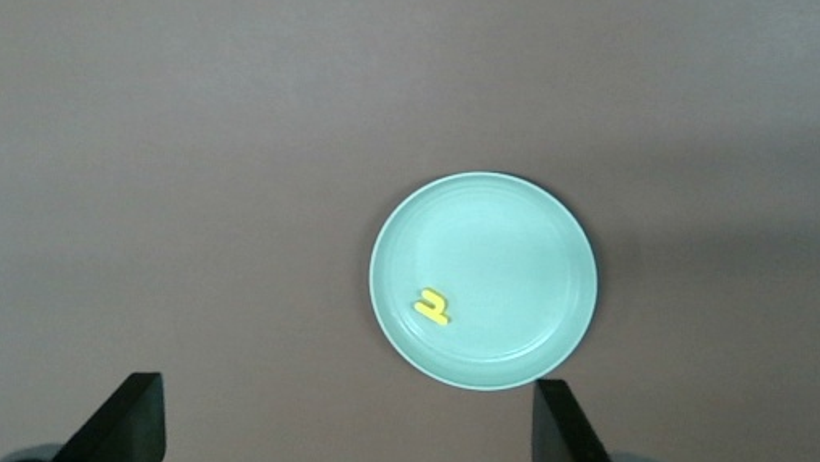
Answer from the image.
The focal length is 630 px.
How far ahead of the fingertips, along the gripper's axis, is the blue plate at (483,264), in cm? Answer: Around 40.4 cm
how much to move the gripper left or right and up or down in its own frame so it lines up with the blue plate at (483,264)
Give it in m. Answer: 0.096 m right; 0.056 m down
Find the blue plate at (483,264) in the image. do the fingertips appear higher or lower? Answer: Lower
